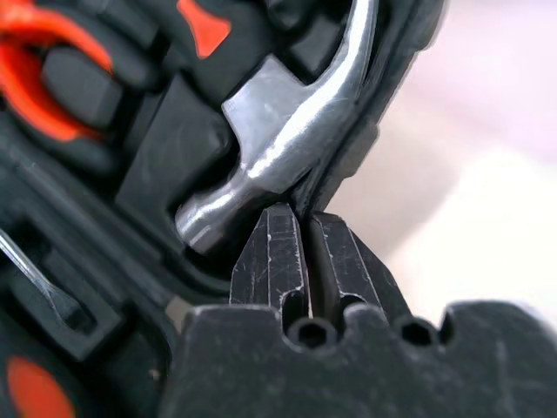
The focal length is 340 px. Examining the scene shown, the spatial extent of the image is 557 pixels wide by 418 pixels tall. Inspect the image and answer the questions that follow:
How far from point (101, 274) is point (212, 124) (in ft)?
0.241

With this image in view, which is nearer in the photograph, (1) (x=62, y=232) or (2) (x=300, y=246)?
(2) (x=300, y=246)

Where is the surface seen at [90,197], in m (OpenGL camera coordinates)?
(-0.074, 0.004, -0.138)

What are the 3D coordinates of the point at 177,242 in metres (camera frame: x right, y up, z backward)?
(-0.036, -0.014, -0.131)

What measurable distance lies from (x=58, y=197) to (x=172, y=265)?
0.056m

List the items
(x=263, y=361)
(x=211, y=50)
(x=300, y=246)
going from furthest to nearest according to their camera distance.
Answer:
(x=211, y=50)
(x=300, y=246)
(x=263, y=361)

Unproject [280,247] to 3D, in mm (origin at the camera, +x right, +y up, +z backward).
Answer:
(2, -9, -76)

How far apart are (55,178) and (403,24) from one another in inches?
5.46

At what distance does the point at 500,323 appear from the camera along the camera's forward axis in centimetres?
5.0

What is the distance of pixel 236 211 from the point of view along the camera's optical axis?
0.379 feet

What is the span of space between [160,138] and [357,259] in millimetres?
90

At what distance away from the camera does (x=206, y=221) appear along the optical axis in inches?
4.76

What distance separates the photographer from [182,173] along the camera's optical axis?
4.97 inches

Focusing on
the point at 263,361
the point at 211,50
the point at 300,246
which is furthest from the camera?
the point at 211,50

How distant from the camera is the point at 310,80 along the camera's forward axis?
0.108m

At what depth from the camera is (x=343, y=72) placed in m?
0.097

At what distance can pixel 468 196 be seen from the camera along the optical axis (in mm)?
176

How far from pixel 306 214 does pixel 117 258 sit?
0.076m

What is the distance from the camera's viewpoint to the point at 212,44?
0.116 m

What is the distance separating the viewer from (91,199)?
0.137m

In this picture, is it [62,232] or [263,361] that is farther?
[62,232]

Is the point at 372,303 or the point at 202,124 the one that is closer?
the point at 372,303
